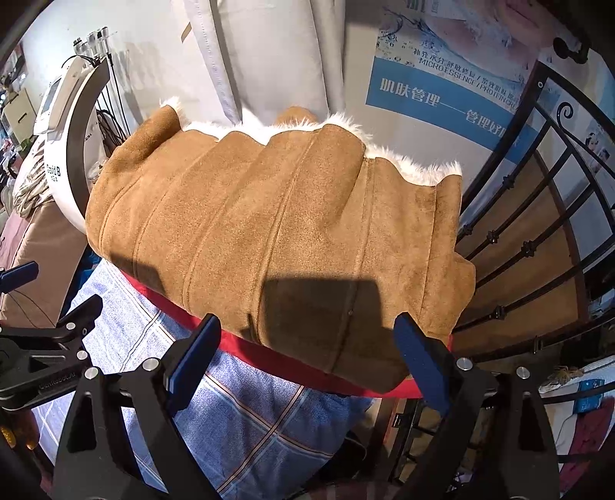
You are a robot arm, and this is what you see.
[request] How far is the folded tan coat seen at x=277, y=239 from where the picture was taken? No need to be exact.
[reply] 18 centimetres.
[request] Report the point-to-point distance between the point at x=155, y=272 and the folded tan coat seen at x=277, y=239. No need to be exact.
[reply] 12 centimetres.
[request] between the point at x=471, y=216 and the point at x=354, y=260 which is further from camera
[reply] The point at x=471, y=216.
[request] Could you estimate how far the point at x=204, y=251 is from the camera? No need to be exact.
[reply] 18 centimetres.
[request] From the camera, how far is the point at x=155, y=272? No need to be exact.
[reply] 18 centimetres.
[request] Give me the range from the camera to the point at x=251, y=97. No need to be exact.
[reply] 38 centimetres.
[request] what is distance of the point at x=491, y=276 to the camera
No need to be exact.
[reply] 51 centimetres.
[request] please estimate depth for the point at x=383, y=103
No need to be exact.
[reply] 58 centimetres.
